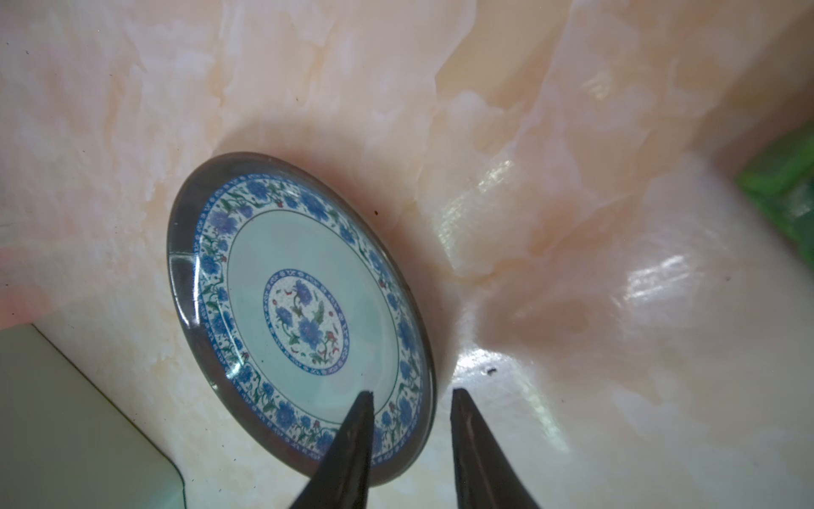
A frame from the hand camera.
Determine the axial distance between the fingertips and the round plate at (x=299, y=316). About 0.043 m.
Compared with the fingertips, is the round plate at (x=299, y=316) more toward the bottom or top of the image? The round plate at (x=299, y=316) is nearer the top of the image than the fingertips.
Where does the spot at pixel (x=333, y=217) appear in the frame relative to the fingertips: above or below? The spot at pixel (x=333, y=217) appears above the fingertips in the frame.
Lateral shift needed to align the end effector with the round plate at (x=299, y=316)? Roughly 0.051 m left for the round plate at (x=299, y=316).
